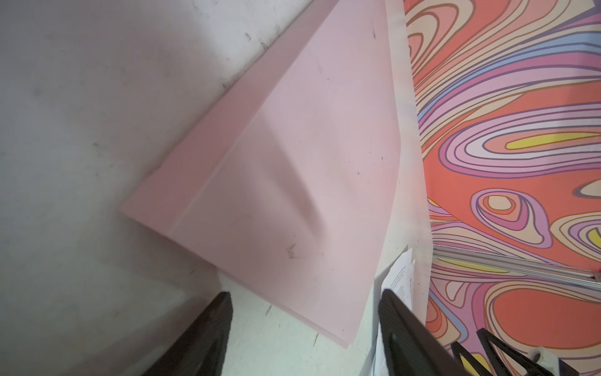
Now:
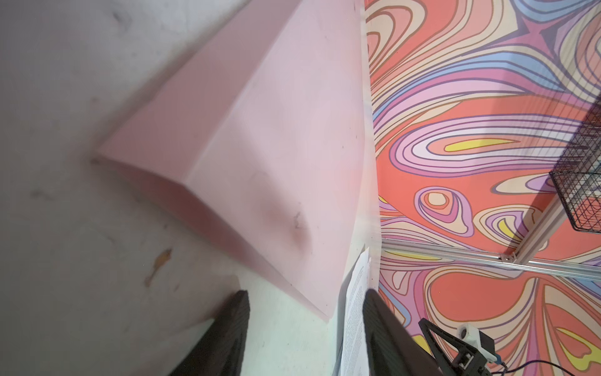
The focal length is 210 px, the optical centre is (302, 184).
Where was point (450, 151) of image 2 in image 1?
[514, 149]
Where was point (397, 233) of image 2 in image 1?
[451, 240]
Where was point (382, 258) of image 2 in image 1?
[433, 266]
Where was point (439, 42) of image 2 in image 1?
[492, 33]
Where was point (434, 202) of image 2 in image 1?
[496, 206]
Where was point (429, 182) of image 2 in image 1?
[488, 183]
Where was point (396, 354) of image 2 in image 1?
on the gripper
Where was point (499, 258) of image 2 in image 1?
[591, 276]
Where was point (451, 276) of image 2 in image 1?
[521, 293]
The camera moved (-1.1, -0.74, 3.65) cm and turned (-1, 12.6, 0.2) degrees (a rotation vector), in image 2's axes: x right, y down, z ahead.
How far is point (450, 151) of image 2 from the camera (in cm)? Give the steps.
Match in image 1: (514, 149)
Lens distortion: small
Corrected for the turn = (514, 149) rotated by (1, -12.6, -0.2) degrees = (437, 151)
Shift in x = 437 - 450 = -13 px
Pixels from centre = 437 - 302 = 135 px
Depth = (focal length * move right - pixels from centre * move ahead) / shift = (210 * (-1.1) - 135 * 3.65) / (-13) = (-231 - 492.75) / (-13) = -723.75 / (-13) = 55.7 cm
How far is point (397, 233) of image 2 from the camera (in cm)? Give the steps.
Match in image 1: (451, 240)
Lens distortion: small
Corrected for the turn = (451, 240) rotated by (1, -12.6, -0.2) degrees = (390, 229)
Shift in x = 390 - 397 = -7 px, too small to triangulate
Estimated depth ~ 86.1 cm
